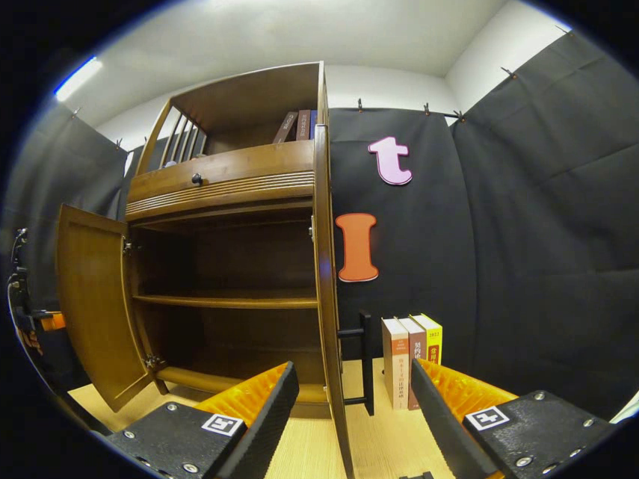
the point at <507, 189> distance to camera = 77 cm.
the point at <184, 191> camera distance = 53 cm.
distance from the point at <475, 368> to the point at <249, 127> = 176 cm.
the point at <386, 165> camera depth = 109 cm.
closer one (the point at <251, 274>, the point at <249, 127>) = The point at <251, 274>.
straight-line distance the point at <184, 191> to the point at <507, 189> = 118 cm.
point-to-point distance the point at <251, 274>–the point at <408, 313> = 70 cm.
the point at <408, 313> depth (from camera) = 96 cm.
